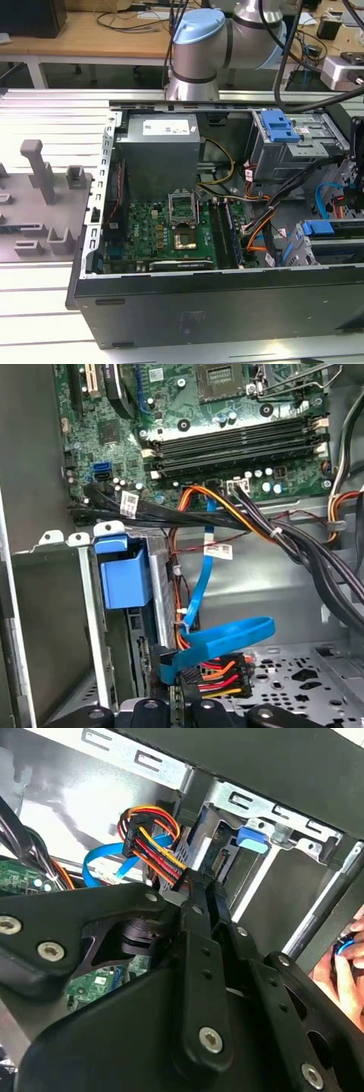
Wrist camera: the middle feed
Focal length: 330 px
Query: Could you estimate how far the connector located at (243,676) is from the camera?
Result: 187 mm.
Query: Which one's further back, point (298,692) or point (123,655)?
Result: Point (298,692).
Query: From where this photo was taken, how far away is point (236,660)?
Result: 190 mm.
Query: How far are point (346,582) and point (66,468) from each other?
Result: 257 mm.
Query: How much distance separates the camera from point (282,389)?
Result: 305 mm.
